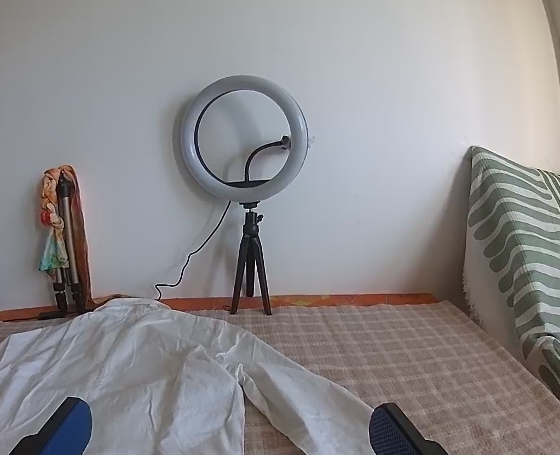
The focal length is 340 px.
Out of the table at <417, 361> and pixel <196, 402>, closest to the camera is pixel <196, 402>.
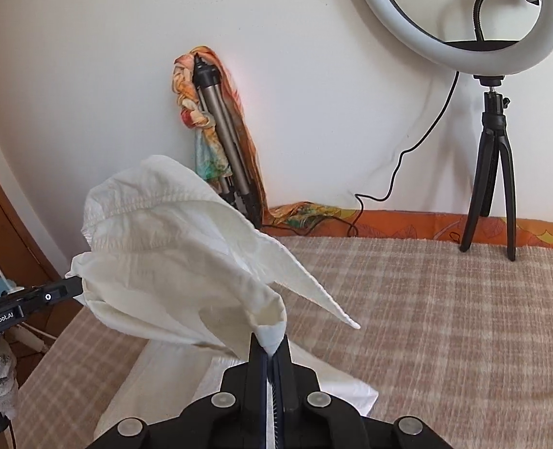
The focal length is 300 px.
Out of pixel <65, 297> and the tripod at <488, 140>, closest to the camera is pixel <65, 297>.
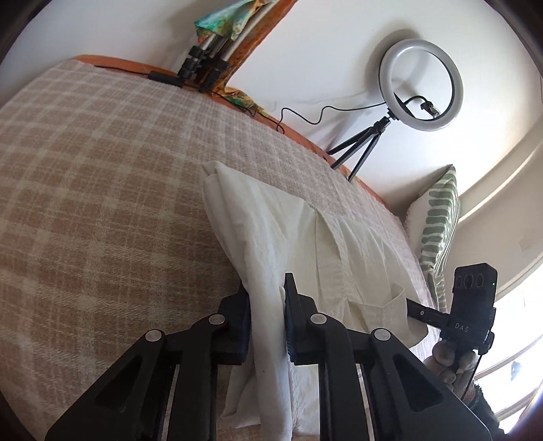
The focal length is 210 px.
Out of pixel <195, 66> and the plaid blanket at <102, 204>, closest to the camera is the plaid blanket at <102, 204>.
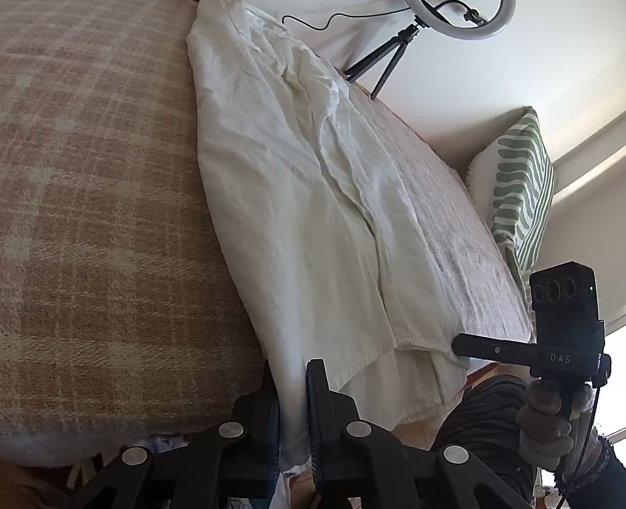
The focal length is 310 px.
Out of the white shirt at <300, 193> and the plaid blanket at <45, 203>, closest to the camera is the plaid blanket.
